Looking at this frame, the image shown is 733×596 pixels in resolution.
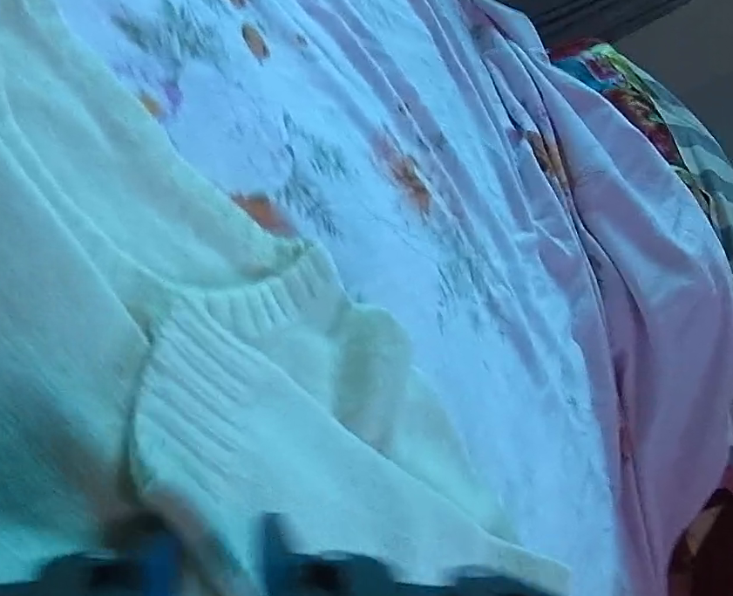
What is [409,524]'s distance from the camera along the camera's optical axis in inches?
8.71

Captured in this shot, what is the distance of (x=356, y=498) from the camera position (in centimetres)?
20.7

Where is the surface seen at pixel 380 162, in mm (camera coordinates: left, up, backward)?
(-10, 76, -362)

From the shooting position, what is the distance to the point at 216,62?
260mm

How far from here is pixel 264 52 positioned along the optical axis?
0.302 metres

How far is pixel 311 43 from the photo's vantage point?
35.6 centimetres

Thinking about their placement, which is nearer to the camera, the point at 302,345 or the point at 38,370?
the point at 38,370

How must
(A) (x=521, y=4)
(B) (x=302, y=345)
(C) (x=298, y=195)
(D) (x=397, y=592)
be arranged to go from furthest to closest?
(A) (x=521, y=4)
(C) (x=298, y=195)
(B) (x=302, y=345)
(D) (x=397, y=592)

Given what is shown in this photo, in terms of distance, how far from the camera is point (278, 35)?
32.5 centimetres

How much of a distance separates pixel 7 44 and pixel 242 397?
12.6 cm

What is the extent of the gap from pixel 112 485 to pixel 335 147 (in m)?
0.224

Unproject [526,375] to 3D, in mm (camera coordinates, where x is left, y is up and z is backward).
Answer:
(-119, -54, -466)

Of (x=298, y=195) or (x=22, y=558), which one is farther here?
(x=298, y=195)

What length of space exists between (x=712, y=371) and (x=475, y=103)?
421 mm

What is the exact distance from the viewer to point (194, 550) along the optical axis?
141mm

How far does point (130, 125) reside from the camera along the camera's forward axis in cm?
19.5

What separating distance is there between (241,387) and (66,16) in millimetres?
137
